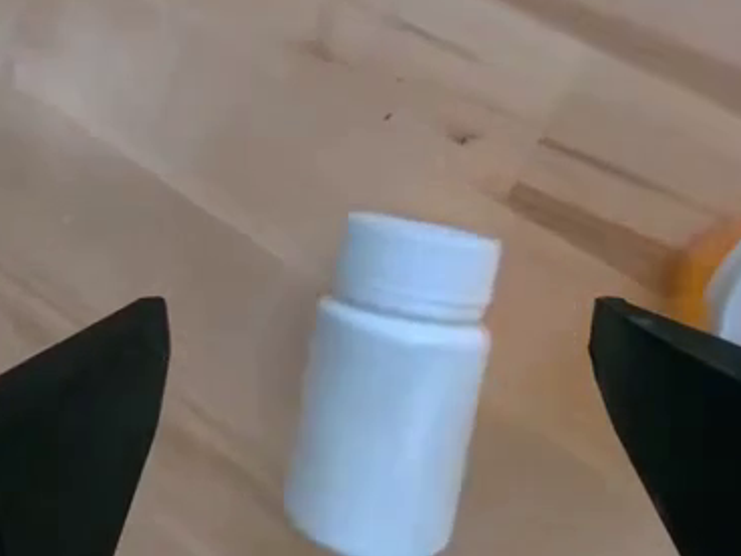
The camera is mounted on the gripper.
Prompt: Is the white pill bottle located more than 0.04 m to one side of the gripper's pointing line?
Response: no

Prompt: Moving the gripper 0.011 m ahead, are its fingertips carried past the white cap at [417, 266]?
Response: no

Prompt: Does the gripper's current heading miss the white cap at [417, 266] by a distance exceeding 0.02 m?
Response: no

